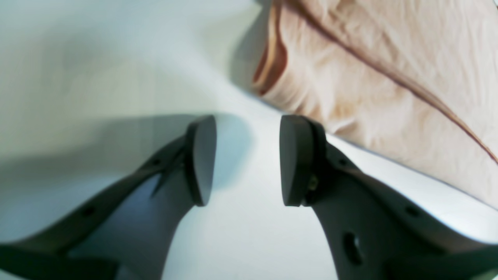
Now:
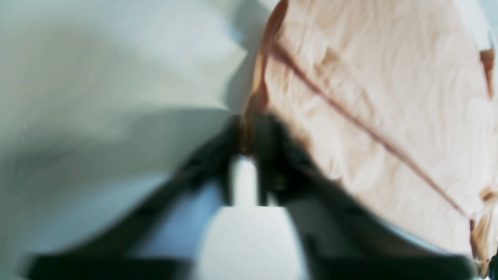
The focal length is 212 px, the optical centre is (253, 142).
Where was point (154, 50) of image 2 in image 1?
[175, 11]
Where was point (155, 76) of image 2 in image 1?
[178, 34]
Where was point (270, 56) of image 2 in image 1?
[283, 7]
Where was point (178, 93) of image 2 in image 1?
[199, 48]
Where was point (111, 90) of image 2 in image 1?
[143, 49]
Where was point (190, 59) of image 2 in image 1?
[207, 16]
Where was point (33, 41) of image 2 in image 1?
[78, 11]
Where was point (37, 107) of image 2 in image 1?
[88, 67]
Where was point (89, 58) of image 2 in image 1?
[122, 22]
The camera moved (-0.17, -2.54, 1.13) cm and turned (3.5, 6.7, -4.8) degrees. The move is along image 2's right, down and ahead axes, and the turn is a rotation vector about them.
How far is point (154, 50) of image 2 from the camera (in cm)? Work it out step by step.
In image 1: (175, 11)
Lens distortion: small
With the camera's turn undone = (175, 11) rotated by (-3.5, -6.7, 4.8) degrees = (160, 16)
Disparity in y = 16 - 50 = -34 px
Pixels from centre = 16 - 142 = -126 px
Depth = (focal length * move down - pixels from centre * move ahead) / disparity = (212 * (-2.54) - (-126) * 1.13) / (-34) = (-538.48 - (-142.38)) / (-34) = -396.1 / (-34) = 11.7 cm
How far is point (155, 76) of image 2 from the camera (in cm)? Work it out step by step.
In image 1: (178, 34)
Lens distortion: small
With the camera's turn undone = (178, 34) rotated by (-3.5, -6.7, 4.8) degrees = (161, 38)
Disparity in y = 38 - 76 = -38 px
Pixels from centre = 38 - 142 = -104 px
Depth = (focal length * move down - pixels from centre * move ahead) / disparity = (212 * (-2.54) - (-104) * 1.13) / (-38) = (-538.48 - (-117.52)) / (-38) = -420.96 / (-38) = 11.1 cm
